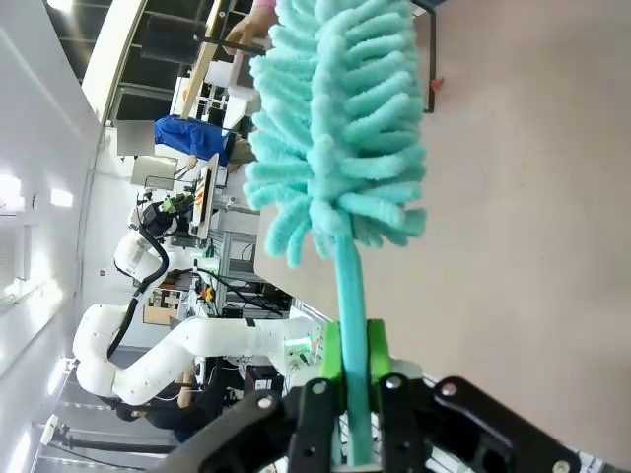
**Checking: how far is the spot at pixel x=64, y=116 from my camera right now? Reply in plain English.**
Seen from the camera, the spot at pixel x=64, y=116 lies at a depth of 343.4 centimetres.

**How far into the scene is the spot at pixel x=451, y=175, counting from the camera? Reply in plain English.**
The spot at pixel x=451, y=175 appears at a camera distance of 46.7 centimetres.

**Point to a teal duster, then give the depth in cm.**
x=339, y=128, 11.6 centimetres

